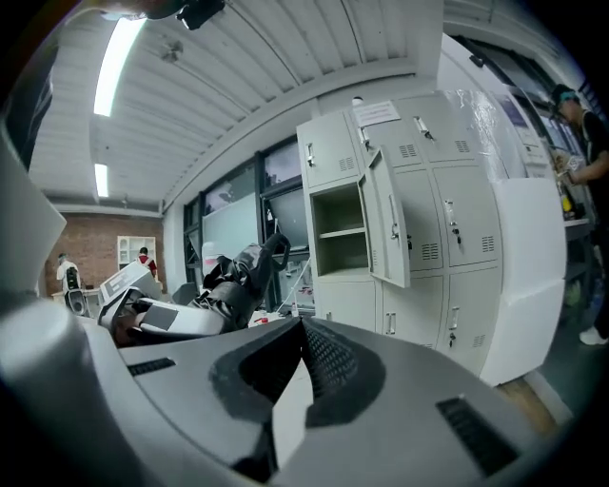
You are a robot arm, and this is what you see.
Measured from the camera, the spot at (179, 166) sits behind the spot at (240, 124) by 0.40 m.
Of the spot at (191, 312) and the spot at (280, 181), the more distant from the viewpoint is the spot at (280, 181).
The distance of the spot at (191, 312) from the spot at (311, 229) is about 0.62 m.
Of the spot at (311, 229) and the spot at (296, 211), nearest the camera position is the spot at (311, 229).
